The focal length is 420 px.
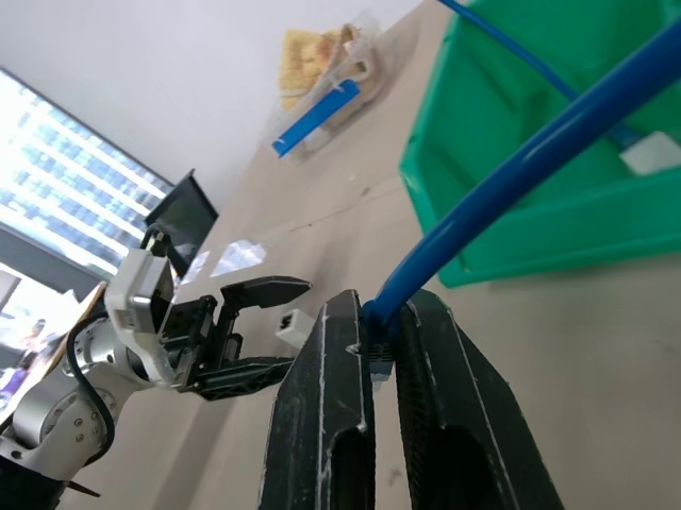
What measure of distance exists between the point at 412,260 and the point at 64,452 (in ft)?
0.951

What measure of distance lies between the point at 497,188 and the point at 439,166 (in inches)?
5.68

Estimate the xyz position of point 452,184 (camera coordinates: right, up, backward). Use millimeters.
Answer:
(57, 34, -201)

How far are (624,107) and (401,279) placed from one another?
4.0 cm

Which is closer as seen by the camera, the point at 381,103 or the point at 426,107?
the point at 426,107

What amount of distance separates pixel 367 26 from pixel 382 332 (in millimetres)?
450

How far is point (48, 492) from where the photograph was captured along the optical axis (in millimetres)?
253

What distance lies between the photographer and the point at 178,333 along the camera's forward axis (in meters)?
0.293

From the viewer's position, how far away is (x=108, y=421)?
0.279 metres

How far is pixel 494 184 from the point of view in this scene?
0.061 meters

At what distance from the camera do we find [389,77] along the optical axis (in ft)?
1.611

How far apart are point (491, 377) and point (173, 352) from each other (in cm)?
26.6

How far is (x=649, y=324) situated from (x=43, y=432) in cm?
32.1

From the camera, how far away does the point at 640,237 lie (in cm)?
14.8

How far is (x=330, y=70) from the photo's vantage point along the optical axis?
1.554 ft

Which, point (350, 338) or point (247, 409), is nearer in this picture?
point (350, 338)

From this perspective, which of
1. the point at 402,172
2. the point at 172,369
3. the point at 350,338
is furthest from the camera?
the point at 172,369

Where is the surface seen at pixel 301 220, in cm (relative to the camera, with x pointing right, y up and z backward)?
(-3.6, 3.7, -45.4)

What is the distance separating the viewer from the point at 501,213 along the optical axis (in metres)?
0.062

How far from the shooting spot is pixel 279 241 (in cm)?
47.0

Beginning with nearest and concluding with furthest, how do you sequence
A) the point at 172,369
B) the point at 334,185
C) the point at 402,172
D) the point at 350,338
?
1. the point at 350,338
2. the point at 402,172
3. the point at 172,369
4. the point at 334,185

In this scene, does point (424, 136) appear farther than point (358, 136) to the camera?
No

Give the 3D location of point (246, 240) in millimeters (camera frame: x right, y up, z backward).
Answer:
(-117, 19, -557)
